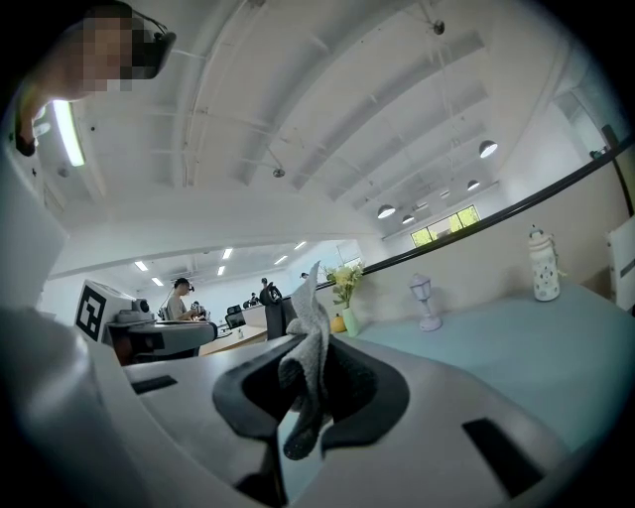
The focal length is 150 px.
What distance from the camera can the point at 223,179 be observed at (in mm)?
2536

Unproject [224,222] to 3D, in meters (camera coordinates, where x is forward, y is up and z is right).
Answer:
(2.392, 0.633, -1.661)

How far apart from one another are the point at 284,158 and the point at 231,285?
4520mm

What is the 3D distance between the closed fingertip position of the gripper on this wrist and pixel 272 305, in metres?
1.057

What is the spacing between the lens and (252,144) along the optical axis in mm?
2159

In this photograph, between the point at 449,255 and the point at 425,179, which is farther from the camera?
the point at 425,179

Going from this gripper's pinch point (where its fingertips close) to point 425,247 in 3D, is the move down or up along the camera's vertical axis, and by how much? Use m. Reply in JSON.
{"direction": "up", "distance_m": 0.093}

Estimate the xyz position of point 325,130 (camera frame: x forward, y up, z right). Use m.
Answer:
(2.498, 2.593, 0.166)

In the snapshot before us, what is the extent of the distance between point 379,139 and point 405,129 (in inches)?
29.02

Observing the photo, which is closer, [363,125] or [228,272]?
[363,125]

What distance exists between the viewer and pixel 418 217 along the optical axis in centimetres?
522.9

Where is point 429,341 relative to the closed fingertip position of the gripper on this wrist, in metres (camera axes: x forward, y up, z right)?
(0.229, -0.185, 0.323)

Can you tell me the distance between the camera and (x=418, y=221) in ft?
17.329

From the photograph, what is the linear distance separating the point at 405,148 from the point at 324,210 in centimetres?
288.9

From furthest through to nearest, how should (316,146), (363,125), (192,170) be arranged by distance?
(316,146) → (363,125) → (192,170)

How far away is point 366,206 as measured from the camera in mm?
5595

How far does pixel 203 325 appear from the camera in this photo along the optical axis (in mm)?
146

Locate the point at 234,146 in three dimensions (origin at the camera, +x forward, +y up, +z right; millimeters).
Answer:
(2025, 1921, -1425)

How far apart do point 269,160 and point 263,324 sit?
9.521 ft

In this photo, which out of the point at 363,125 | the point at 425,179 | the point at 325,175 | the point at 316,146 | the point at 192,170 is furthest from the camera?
the point at 425,179

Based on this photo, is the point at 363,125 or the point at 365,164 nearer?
the point at 363,125

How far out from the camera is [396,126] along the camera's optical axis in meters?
2.596

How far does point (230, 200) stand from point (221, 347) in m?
2.544

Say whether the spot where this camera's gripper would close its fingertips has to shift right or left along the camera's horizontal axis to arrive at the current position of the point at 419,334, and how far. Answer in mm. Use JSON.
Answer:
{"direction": "right", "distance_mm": 329}

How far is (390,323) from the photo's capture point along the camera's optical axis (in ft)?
1.847

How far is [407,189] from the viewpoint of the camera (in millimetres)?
4981

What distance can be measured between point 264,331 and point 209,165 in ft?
9.466
